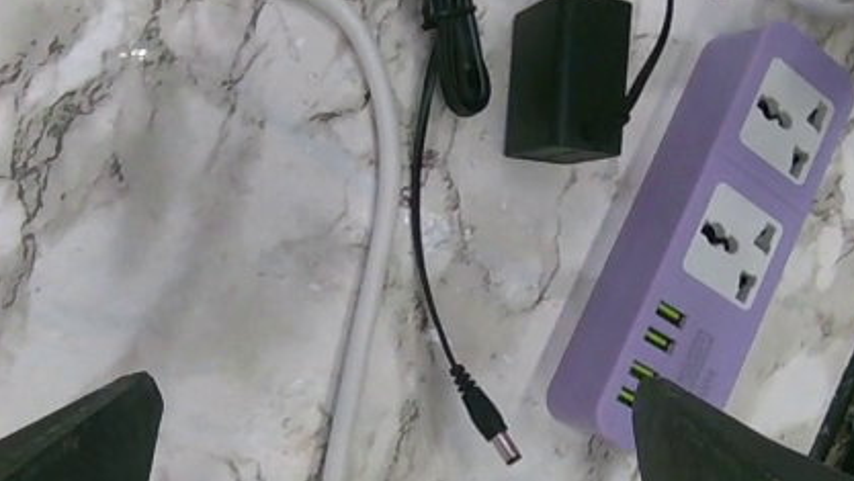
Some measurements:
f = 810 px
- If you stuck a marker halfway between the black wall-plug adapter at (570, 78) and the purple plastic power strip at (709, 236), which side of the marker would the purple plastic power strip at (709, 236) be on, right or left?
- Right
- Suppose an object were set at the exact midpoint of the purple plastic power strip at (709, 236) and the black wall-plug adapter at (570, 78). Would it show up right of the purple plastic power strip at (709, 236) in the image?
- No
- Using top-left origin pixel coordinates, which of the black wall-plug adapter at (570, 78) or the purple plastic power strip at (709, 236) has the maximum vertical coordinate?
- The purple plastic power strip
